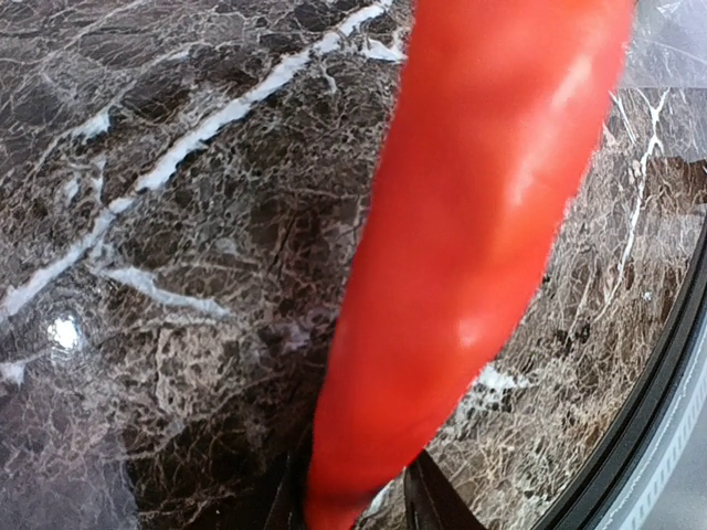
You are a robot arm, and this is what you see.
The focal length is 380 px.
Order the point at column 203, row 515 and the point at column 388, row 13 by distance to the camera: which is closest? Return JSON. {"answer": "point at column 203, row 515"}
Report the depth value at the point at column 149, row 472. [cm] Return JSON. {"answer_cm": 8.2}
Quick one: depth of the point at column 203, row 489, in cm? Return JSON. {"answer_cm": 8.7}
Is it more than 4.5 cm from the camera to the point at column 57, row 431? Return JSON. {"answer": true}
